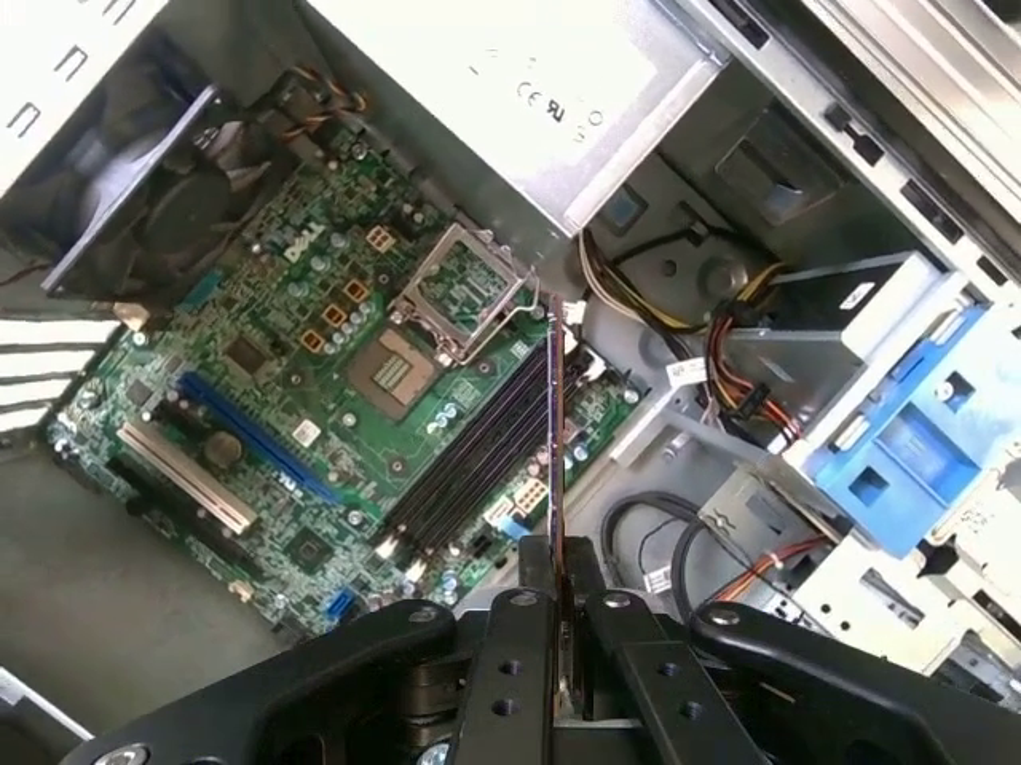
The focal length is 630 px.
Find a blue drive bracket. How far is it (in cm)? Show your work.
Pixel: (942, 415)
Endpoints: (886, 377), (983, 470)
Span in pixels = √((983 − 886)² + (470 − 377)²) = 134 px
Real span ≈ 4.4 cm
Distance from the camera = focal length × real span / span in pixels = 630 × 4.4 / 134 = 20.7 cm
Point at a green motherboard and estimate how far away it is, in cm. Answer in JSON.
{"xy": [284, 365], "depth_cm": 35.2}
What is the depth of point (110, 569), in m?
0.315
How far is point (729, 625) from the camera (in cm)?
10.6
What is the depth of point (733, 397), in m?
0.343
